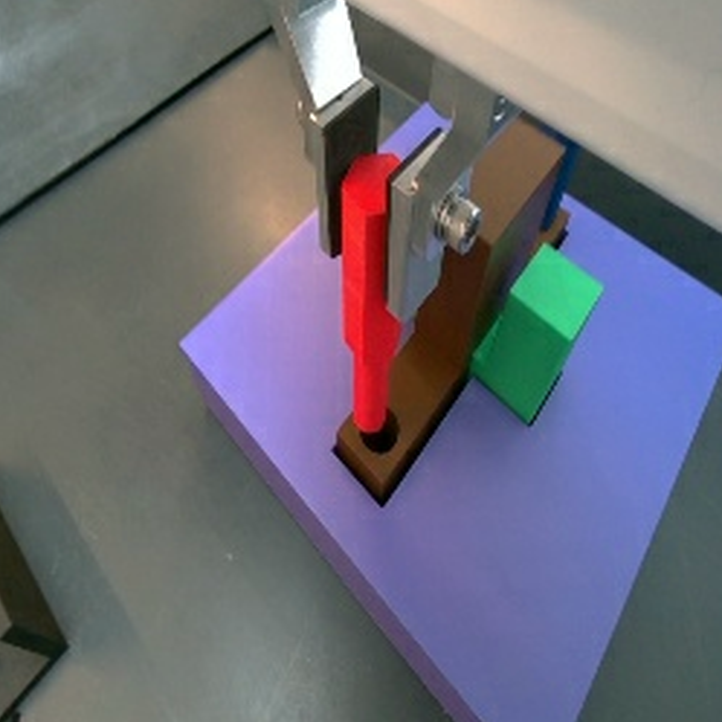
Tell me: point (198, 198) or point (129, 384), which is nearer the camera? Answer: point (129, 384)
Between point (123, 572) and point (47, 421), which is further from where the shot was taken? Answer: point (47, 421)
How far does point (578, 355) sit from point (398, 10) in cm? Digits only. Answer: 20.8
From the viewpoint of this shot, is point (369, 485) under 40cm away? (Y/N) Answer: Y
